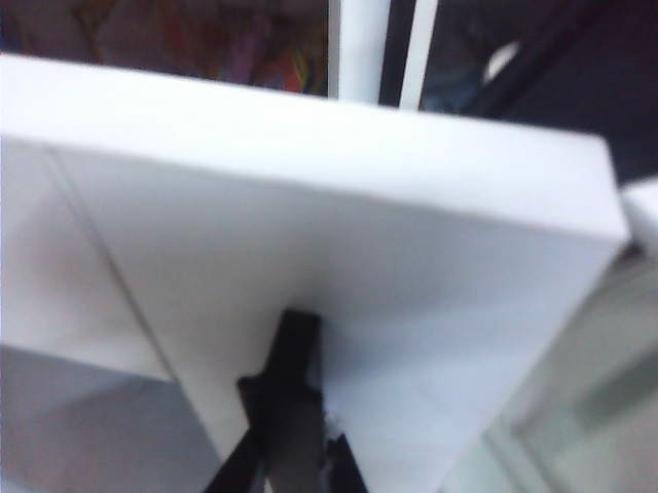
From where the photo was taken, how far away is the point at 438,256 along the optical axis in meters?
0.077

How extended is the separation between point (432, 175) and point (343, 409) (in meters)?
0.059

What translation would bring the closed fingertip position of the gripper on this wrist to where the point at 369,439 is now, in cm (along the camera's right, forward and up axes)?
(1.7, 1.7, -0.8)

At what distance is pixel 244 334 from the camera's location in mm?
90

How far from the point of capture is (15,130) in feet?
0.216

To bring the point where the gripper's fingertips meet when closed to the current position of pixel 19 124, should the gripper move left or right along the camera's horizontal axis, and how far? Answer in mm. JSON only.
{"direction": "left", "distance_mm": 36}

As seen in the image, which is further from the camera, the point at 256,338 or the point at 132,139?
the point at 256,338

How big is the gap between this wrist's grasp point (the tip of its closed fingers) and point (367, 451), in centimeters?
2.8

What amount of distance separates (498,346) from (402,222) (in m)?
0.037

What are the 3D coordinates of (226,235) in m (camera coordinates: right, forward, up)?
(-0.018, 0.075, 0.002)

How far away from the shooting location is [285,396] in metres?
0.077

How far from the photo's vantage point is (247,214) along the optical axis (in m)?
0.072

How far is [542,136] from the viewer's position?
77 millimetres

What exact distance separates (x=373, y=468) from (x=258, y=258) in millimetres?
72

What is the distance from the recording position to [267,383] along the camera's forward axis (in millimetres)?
78

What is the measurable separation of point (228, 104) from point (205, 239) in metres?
0.022

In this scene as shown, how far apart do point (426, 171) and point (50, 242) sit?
0.206 ft

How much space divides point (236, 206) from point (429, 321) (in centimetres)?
4.2

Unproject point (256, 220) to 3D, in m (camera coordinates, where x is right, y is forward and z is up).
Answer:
(-0.013, 0.073, 0.004)

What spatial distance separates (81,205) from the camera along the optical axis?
2.88 inches

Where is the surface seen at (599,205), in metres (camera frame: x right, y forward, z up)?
(0.040, 0.072, 0.006)

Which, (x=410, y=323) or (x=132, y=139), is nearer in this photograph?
(x=132, y=139)

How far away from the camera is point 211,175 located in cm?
6.8
